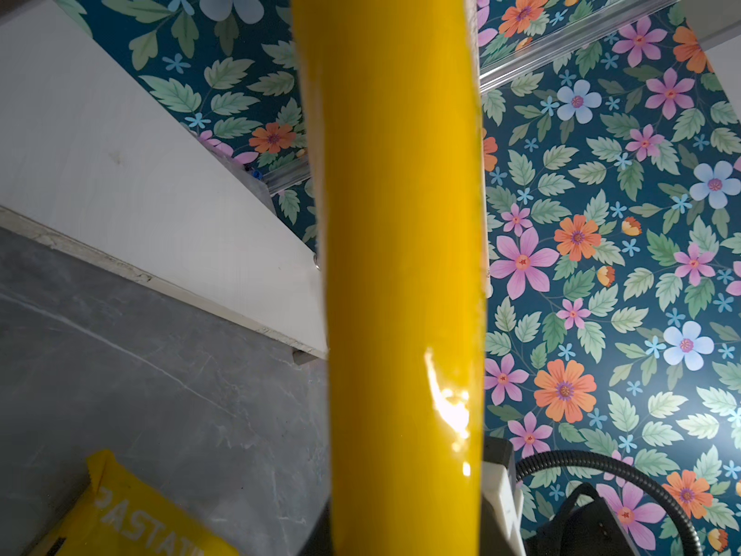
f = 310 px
Query: Is the gap between the fingertips and the yellow spaghetti pack smaller than 200 mm? (yes/no)
Result: No
